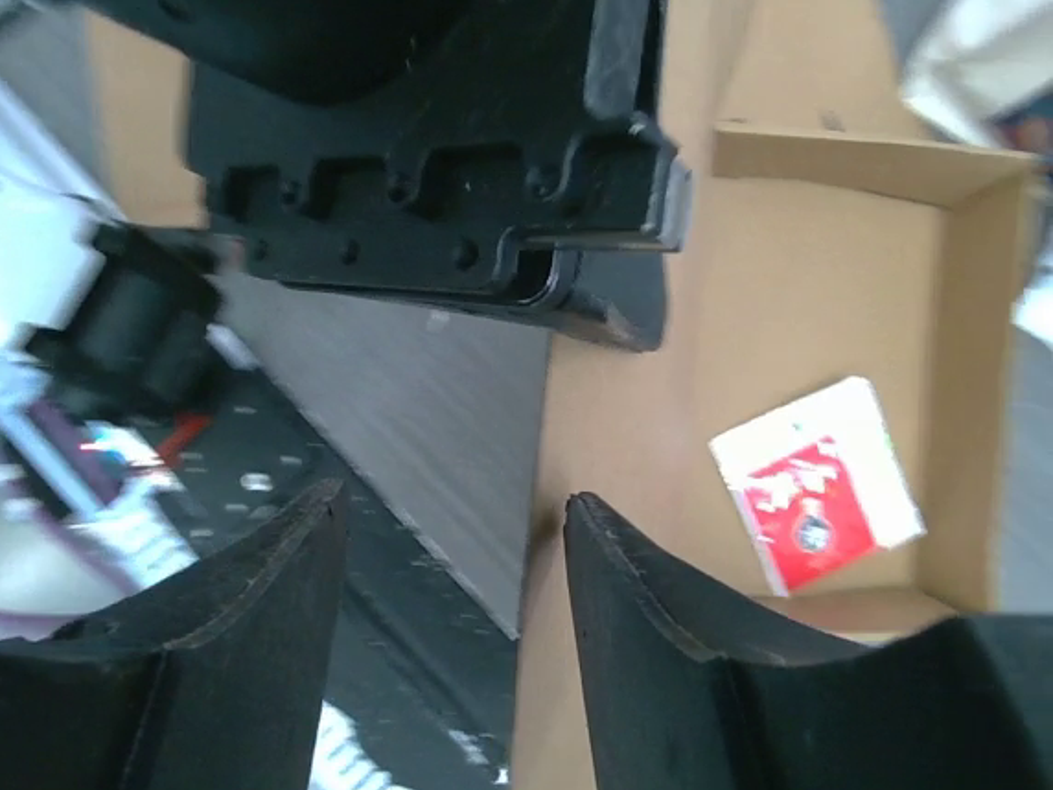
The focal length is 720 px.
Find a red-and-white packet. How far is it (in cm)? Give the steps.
Pixel: (814, 476)
Opposite edges: (786, 405), (853, 560)
Size in pixels = √((853 − 786)² + (560 − 405)²) = 169 px
True size ≈ 10.3 cm
Distance from the camera = focal length × true size ÷ size in pixels = 720 × 10.3 ÷ 169 = 43.9 cm
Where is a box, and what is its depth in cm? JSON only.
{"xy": [858, 245], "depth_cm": 42.8}
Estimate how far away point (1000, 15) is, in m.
0.448
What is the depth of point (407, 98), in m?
0.082
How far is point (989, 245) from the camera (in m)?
0.398
